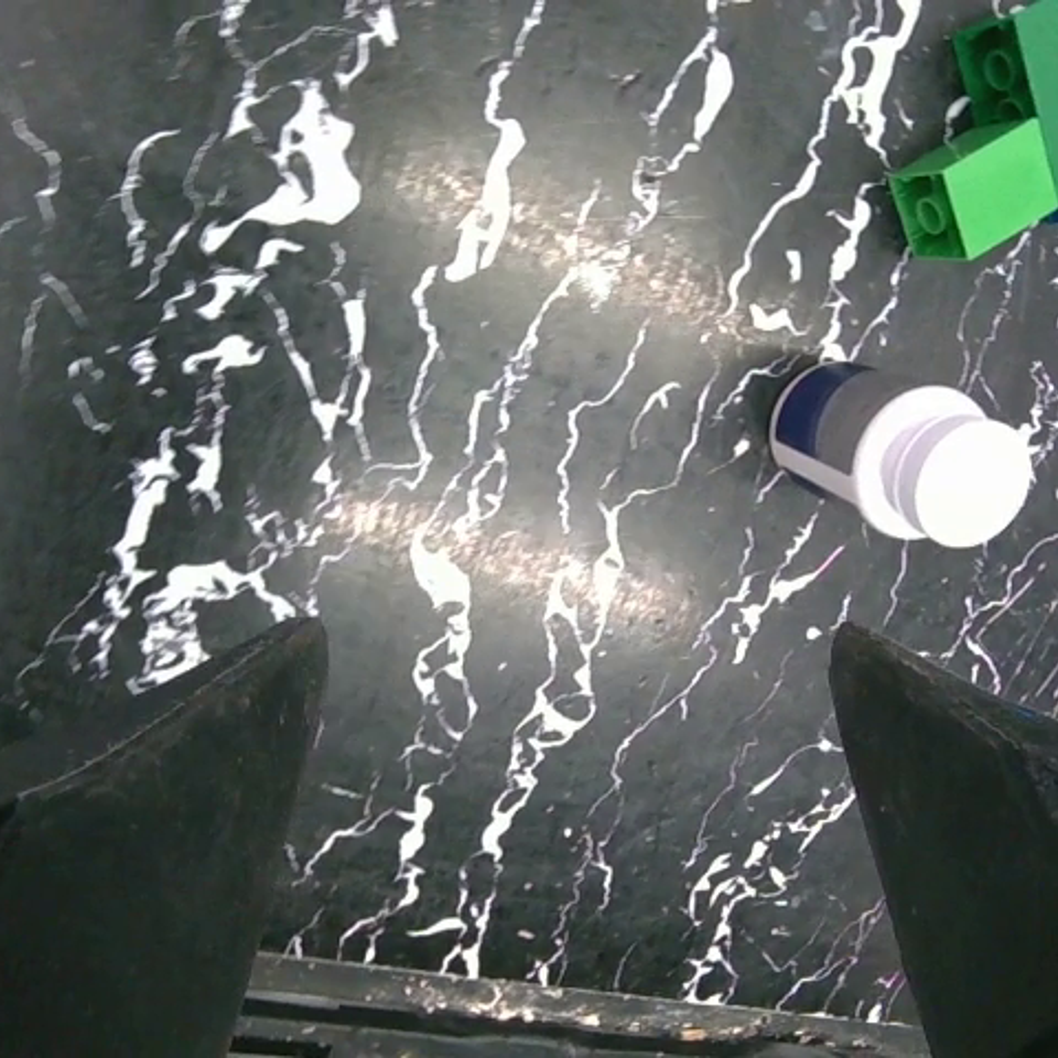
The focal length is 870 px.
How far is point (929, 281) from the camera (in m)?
0.325
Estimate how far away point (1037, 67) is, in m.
0.276
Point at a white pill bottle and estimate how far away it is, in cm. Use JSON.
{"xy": [909, 450], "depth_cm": 25.5}
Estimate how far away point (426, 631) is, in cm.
32.0
